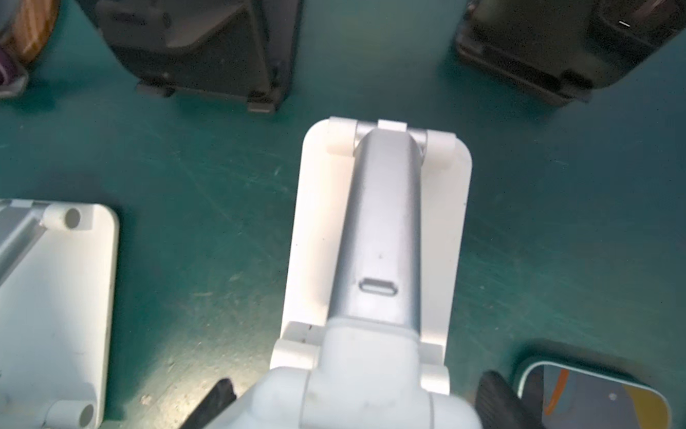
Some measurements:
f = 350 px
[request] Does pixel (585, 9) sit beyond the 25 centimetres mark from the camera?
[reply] Nope.
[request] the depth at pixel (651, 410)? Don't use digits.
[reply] Seventeen centimetres.
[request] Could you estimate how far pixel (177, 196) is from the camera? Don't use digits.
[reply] Eighteen centimetres.
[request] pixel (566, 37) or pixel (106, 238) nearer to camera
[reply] Pixel (566, 37).
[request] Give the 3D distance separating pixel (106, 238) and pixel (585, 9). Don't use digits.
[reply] Twenty-three centimetres.
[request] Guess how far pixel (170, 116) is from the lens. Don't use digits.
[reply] Nineteen centimetres.
